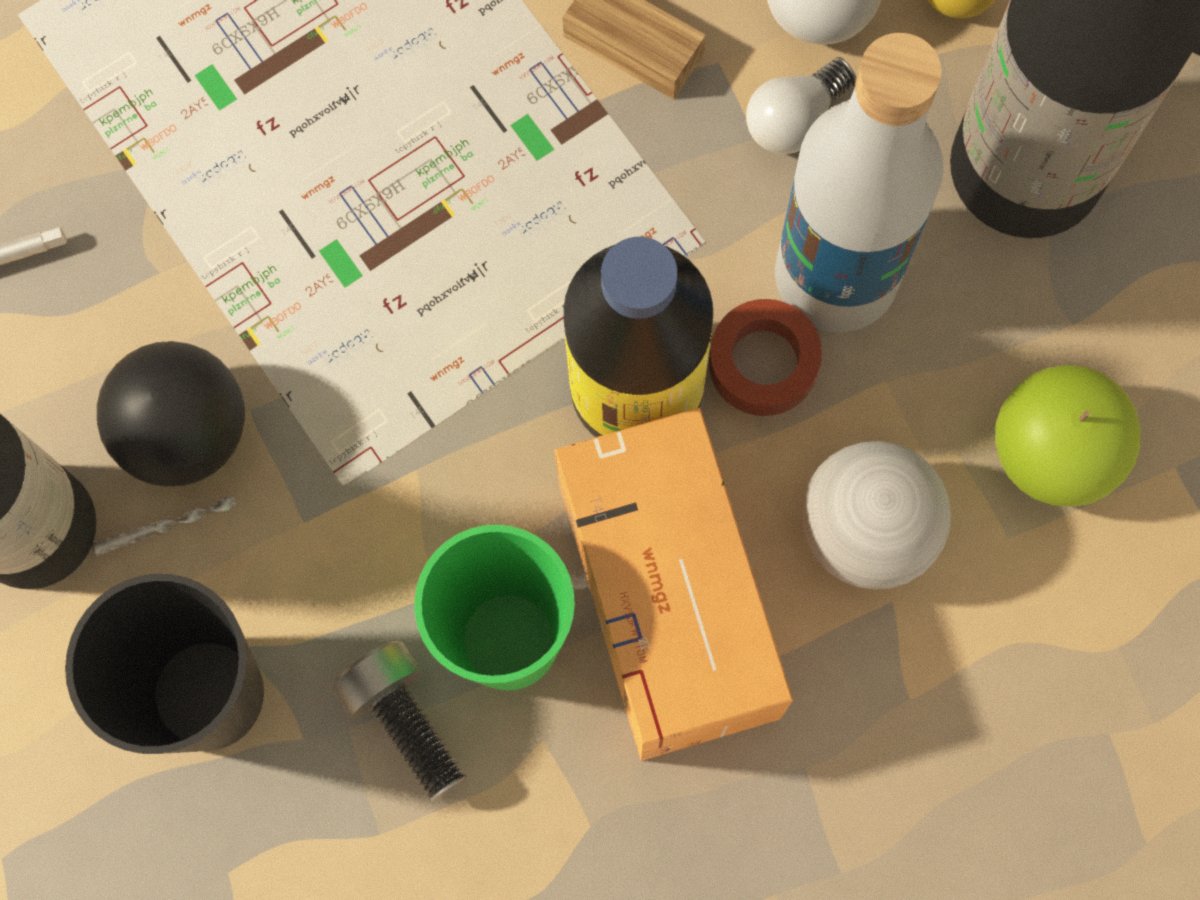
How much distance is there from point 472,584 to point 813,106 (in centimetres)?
28.0

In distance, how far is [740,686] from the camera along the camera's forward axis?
84.7cm

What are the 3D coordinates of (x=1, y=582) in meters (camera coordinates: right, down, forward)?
(-0.277, 0.061, 0.930)

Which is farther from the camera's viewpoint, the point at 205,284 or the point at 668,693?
the point at 205,284

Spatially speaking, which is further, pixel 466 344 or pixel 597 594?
pixel 466 344

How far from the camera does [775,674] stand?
0.848 meters

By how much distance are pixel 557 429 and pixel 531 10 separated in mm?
216

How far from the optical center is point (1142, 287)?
966 millimetres

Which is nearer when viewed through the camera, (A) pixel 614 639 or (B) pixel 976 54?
(A) pixel 614 639

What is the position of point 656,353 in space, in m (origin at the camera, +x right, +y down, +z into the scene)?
(0.023, -0.040, 0.824)

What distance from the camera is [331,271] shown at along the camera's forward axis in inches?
38.29

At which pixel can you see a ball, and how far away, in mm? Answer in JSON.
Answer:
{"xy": [170, 413], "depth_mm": 889}

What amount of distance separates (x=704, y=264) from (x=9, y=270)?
33.6 centimetres

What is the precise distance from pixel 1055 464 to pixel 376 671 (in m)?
0.314

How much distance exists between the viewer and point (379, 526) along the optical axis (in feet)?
3.091

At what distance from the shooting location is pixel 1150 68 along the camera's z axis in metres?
0.790

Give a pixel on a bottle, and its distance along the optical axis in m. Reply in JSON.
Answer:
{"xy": [863, 190], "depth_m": 0.807}

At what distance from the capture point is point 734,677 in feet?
2.781

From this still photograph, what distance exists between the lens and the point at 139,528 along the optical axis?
0.938 m
